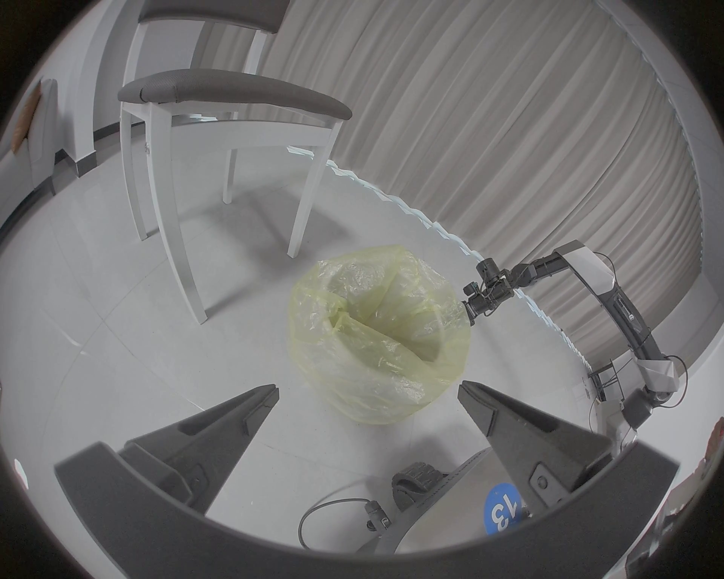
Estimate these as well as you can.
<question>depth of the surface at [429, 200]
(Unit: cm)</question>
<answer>131.4 centimeters.</answer>
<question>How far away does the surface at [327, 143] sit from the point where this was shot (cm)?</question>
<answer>36.2 centimeters.</answer>
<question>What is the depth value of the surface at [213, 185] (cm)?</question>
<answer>65.0 centimeters.</answer>
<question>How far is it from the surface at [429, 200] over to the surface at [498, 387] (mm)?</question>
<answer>1245 millimeters.</answer>
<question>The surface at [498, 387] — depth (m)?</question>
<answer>0.675 meters.</answer>
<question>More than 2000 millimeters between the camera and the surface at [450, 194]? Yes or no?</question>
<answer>No.</answer>
